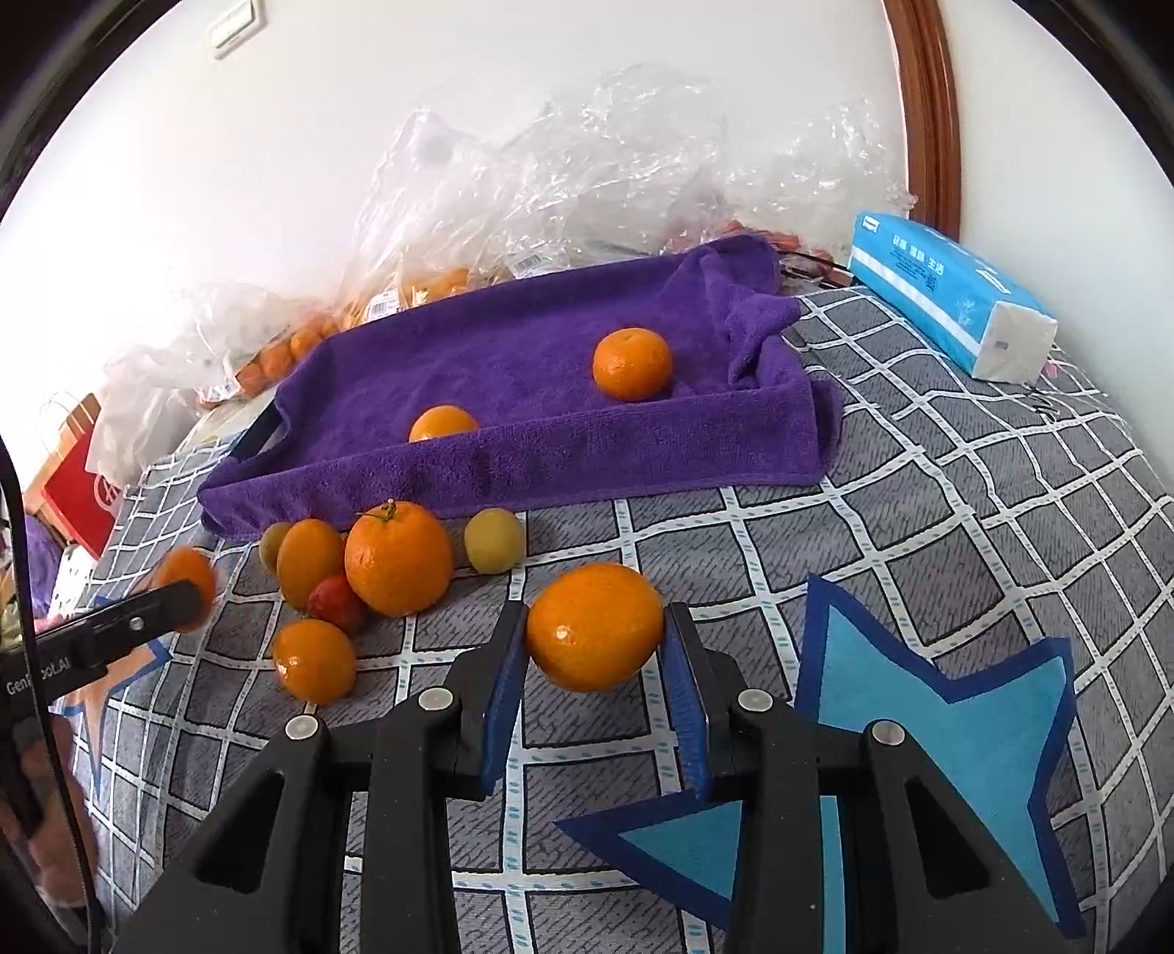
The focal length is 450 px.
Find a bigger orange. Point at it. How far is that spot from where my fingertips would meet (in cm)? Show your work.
Where the fingertips would meet: at (599, 624), depth ≈ 12.9 cm
Bigger orange: at (596, 624), depth ≈ 9.9 cm
Ahead = object depth - fingertip depth = 9.9 - 12.9 = -3.0 cm
Right of the fingertips ≈ -0.1 cm
Down from the fingertips ≈ -0.9 cm
Total distance = sqrt(ahead^2 + right^2 + down^2) = sqrt((-3.0)^2 + (-0.1)^2 + (-0.9)^2) = 3.1 cm
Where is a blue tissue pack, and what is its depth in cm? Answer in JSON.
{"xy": [952, 319], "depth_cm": 18.9}
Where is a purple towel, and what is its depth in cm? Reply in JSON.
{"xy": [507, 352], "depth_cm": 29.1}
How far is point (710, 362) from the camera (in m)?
0.231
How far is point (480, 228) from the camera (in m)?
0.368
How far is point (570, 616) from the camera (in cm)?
10.1
